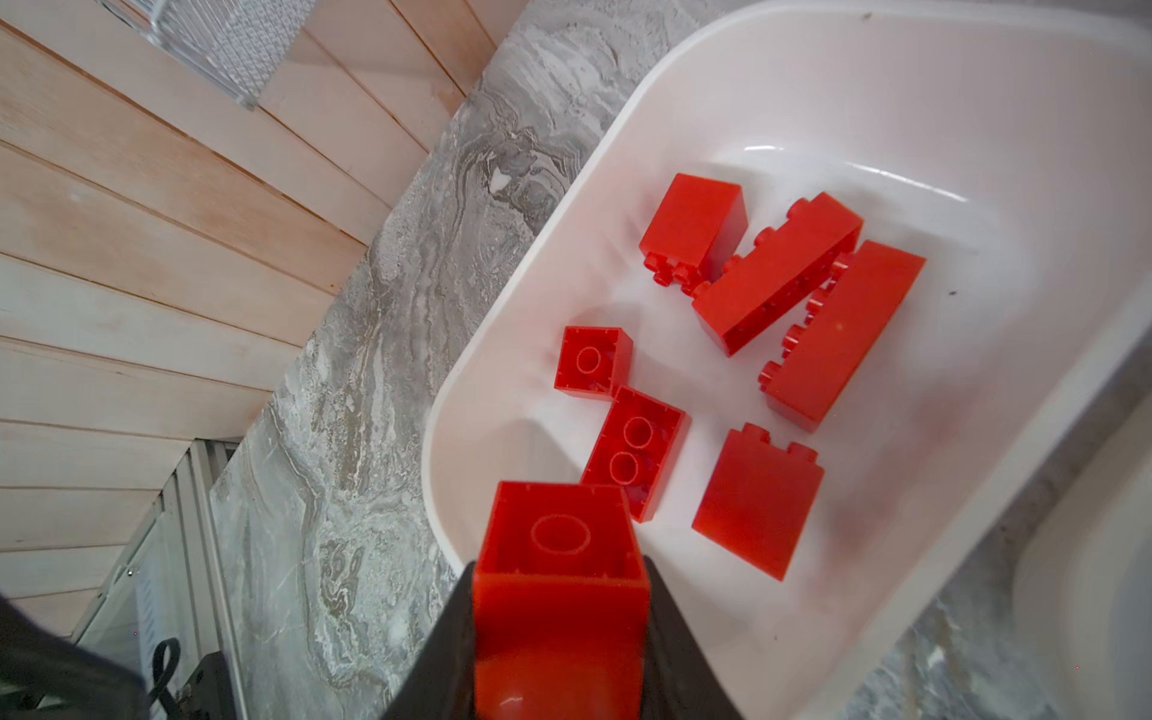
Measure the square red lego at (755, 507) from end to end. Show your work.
Physical size ≈ 3.8 cm
Endpoints: (736, 555), (779, 448)
Size in the image = √((779 − 736)² + (555 − 448)²) = 115 px
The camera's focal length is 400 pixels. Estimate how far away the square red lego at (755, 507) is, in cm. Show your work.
Distance from the camera = focal length × physical size ÷ size in the image = 400 × 3.8 ÷ 115 = 13.2 cm
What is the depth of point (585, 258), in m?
0.20
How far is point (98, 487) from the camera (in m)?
0.42
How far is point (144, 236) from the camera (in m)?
0.33
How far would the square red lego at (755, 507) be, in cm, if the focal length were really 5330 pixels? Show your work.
Distance from the camera = focal length × physical size ÷ size in the image = 5330 × 3.8 ÷ 115 = 176.1 cm
